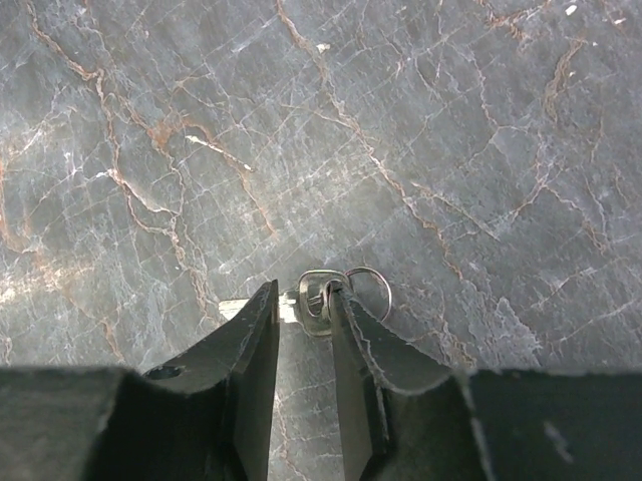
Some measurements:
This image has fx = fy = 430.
Operator: At what distance from the camera does pixel (26, 223) appear? Round it.
Robot: Around 19 centimetres
Operator: How much distance lies between pixel (504, 19) and pixel (510, 250), point to point? Round it.
Robot: Around 8 centimetres
Operator: What distance separates pixel (510, 250) from the camera? Round it.
Robot: Around 15 centimetres
Operator: Quick one: depth of pixel (504, 19)? Round it.
Robot: Around 16 centimetres
Operator: Distance of pixel (312, 274) from the lens? Round it.
Robot: Around 16 centimetres
